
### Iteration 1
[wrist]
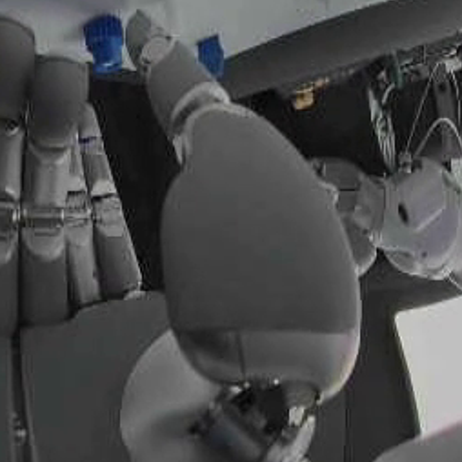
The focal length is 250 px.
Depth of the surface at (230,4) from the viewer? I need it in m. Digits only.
0.123

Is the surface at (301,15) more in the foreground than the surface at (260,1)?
No.

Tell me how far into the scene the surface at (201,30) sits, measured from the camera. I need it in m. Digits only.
0.146

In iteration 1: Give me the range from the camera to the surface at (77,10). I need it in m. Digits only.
0.074

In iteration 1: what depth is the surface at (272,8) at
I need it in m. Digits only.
0.144


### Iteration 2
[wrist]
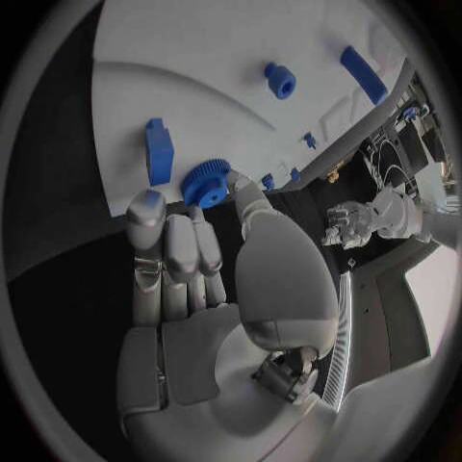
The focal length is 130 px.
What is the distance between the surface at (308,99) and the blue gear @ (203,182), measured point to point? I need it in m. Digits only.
0.122

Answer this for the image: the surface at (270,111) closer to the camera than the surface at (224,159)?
Yes.

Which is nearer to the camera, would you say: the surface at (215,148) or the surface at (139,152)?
surface at (139,152)

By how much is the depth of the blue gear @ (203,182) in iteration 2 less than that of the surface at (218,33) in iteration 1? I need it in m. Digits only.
0.043


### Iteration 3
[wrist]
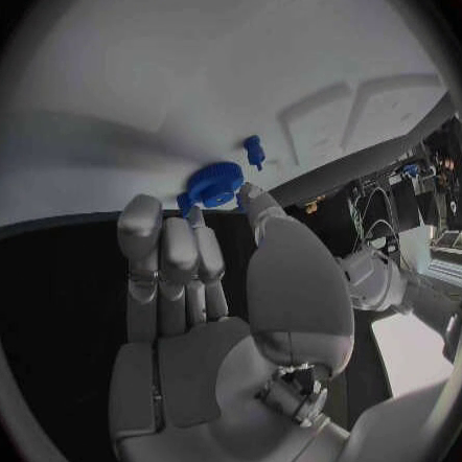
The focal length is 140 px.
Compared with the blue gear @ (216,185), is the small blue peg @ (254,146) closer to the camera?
Yes.


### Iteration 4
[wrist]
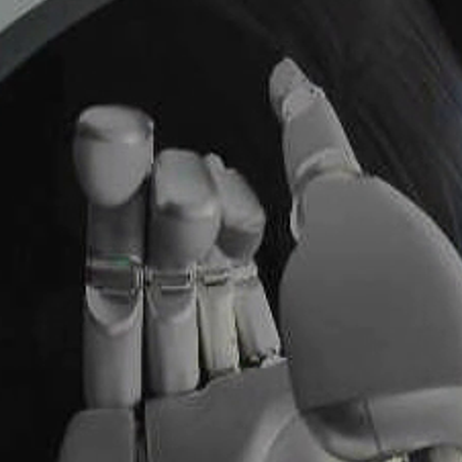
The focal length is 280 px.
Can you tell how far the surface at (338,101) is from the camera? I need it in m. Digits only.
0.841

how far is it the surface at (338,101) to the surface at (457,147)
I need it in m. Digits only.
1.213

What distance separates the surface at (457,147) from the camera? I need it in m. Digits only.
1.354

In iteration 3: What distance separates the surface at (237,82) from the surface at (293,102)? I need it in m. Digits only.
0.042


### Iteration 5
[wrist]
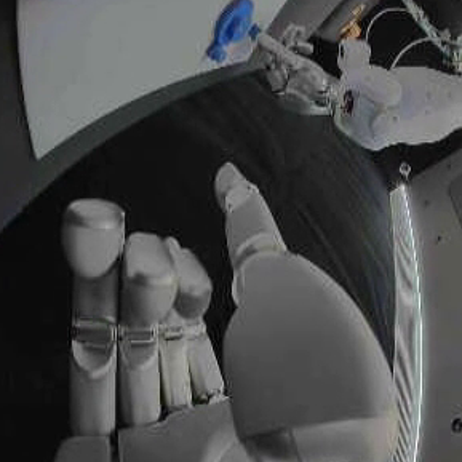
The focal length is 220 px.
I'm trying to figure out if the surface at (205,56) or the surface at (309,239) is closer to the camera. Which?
surface at (205,56)

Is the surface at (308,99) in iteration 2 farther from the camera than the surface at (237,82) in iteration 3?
Yes.

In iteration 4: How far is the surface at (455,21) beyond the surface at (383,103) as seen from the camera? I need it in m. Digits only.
0.756

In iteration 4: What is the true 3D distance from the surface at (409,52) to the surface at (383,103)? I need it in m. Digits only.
0.657

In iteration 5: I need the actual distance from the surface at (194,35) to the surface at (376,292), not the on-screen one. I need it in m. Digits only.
1.639

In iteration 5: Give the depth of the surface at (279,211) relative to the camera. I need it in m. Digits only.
0.914

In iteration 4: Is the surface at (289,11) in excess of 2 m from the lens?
No.

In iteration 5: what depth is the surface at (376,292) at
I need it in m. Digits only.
1.325

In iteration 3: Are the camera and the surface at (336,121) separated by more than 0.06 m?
Yes.

